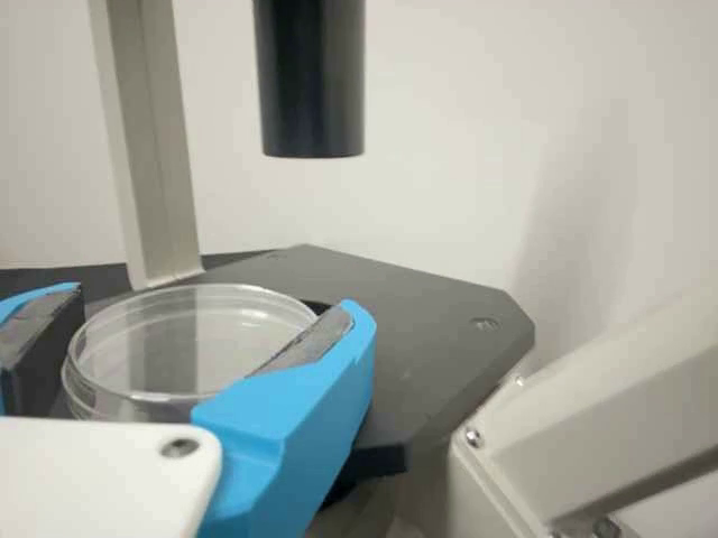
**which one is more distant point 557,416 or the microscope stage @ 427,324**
the microscope stage @ 427,324

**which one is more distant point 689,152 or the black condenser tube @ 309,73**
point 689,152

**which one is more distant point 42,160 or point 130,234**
point 42,160

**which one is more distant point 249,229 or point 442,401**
point 249,229

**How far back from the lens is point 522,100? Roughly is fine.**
36cm

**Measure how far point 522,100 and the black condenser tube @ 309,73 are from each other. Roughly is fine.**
22cm

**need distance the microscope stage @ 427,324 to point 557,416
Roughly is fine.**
8cm

